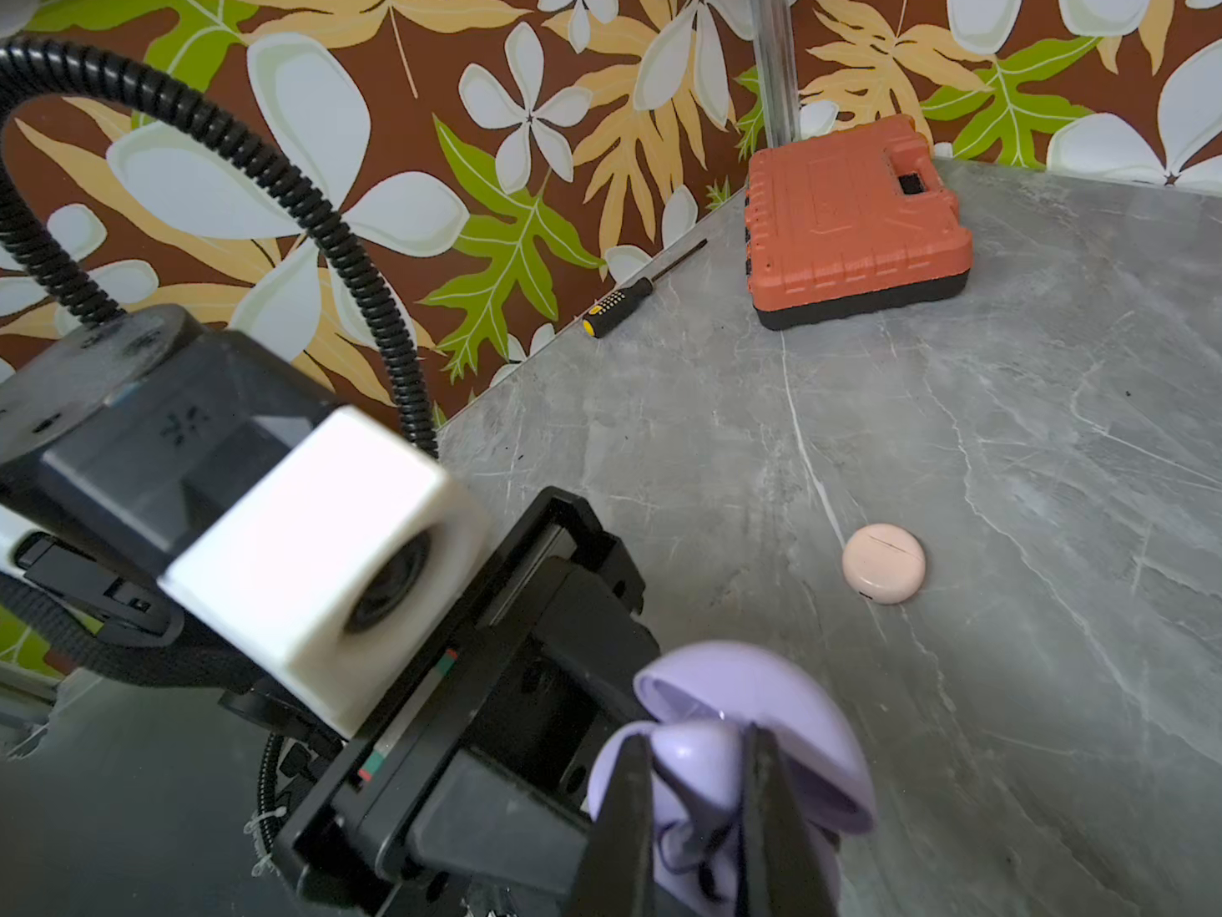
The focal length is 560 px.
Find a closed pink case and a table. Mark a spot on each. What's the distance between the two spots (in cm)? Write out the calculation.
Closed pink case: pixel (884, 561), depth ~ 35.1 cm
Table: pixel (1184, 468), depth ~ 35.6 cm
Offset in the image plane ~ 20.0 cm
Depth offset = 35.6 - 35.1 = 0.5 cm
Total distance = sqrt(offset in the image plane**2 + depth offset**2) = sqrt(20.0**2 + 0.5**2) = 20.0 cm
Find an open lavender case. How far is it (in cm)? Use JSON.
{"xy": [802, 727], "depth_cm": 9.9}
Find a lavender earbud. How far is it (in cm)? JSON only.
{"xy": [698, 779], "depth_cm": 8.6}
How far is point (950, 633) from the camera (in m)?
0.333
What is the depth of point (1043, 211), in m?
0.554
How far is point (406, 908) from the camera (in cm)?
13.0
